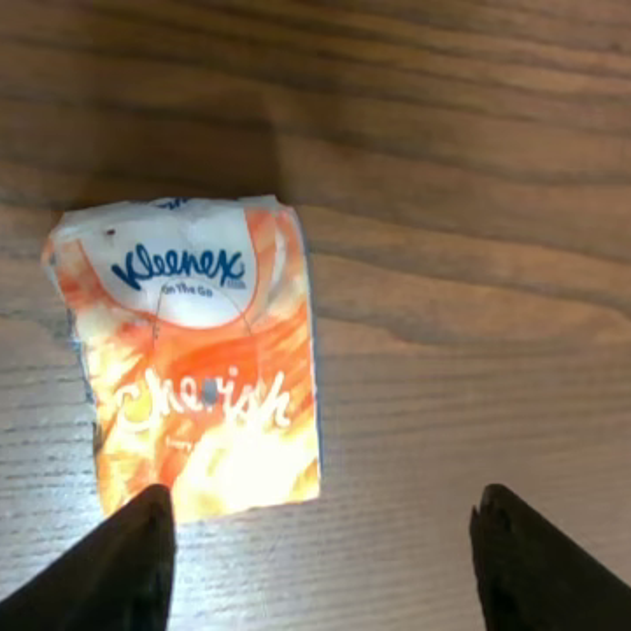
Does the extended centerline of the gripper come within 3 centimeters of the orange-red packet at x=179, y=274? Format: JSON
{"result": false}
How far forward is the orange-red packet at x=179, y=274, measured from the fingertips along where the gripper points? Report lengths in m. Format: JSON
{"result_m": 0.038}
